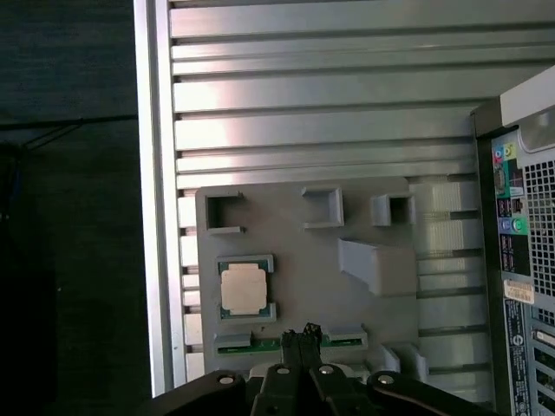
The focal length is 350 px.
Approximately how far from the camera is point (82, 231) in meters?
1.180

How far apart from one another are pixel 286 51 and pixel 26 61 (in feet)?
4.257

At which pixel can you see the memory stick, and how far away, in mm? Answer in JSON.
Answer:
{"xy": [236, 346], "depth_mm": 322}

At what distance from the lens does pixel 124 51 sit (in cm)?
121.1

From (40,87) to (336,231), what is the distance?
4.369 ft

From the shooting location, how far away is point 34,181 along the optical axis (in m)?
1.186

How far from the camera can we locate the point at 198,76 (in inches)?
14.20

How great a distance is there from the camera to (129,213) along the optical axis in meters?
1.185

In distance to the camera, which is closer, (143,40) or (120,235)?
(143,40)

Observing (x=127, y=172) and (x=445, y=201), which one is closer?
(x=445, y=201)

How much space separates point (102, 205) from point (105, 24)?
649 mm

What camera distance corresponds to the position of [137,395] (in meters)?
1.162

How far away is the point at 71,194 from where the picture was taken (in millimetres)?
1186

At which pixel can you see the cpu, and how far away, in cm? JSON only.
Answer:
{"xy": [244, 289], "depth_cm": 33.0}

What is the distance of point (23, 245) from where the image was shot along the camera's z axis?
117.4 centimetres

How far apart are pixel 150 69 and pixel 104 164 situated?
958 mm

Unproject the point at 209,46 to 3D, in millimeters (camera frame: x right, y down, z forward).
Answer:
(-70, -175, 359)

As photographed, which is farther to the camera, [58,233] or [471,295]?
[58,233]

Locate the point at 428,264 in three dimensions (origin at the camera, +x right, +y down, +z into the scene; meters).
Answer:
(0.158, 0.054, 0.356)
